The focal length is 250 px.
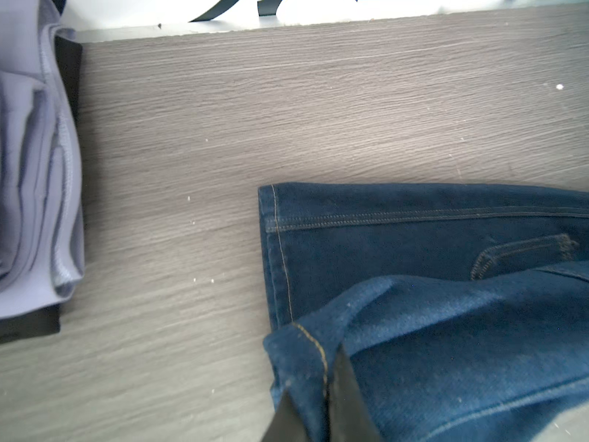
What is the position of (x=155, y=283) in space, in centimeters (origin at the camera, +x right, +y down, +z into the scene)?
(-11.8, 4.9, 22.6)

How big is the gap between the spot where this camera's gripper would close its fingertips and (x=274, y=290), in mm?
129

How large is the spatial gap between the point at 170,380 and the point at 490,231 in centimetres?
32.2

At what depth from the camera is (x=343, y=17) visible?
0.283 metres

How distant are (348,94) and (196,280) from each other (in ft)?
0.746

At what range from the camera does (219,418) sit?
0.704 feet

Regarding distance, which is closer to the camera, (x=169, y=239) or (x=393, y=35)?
(x=169, y=239)

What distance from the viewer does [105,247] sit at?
229 mm

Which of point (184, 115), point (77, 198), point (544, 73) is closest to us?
point (77, 198)

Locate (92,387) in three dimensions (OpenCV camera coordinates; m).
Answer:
(-0.158, 0.122, 0.216)

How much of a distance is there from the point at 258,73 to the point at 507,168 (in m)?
0.287

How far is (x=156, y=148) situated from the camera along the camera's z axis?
24.2 cm

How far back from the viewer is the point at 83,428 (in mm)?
212

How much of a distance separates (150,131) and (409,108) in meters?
0.264

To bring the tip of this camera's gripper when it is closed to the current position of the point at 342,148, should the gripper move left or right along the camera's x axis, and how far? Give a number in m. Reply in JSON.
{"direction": "right", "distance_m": 0.042}

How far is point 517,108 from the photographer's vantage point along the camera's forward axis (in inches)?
10.26

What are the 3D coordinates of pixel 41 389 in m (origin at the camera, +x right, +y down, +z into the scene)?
(-0.193, 0.121, 0.215)

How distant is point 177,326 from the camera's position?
222 mm

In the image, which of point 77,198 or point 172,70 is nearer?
point 77,198

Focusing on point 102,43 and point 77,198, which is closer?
point 77,198

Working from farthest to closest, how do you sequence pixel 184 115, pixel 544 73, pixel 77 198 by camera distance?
1. pixel 544 73
2. pixel 184 115
3. pixel 77 198

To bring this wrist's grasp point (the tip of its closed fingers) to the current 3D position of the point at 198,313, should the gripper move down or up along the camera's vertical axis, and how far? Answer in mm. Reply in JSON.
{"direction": "down", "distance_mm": 26}

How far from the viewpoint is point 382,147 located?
0.817 ft

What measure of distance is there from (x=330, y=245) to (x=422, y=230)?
0.094m

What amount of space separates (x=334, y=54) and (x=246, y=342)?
0.285 metres

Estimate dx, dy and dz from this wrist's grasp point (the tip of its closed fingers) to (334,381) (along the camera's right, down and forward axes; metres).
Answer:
(0.003, -0.005, -0.025)

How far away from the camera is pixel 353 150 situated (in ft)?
0.812
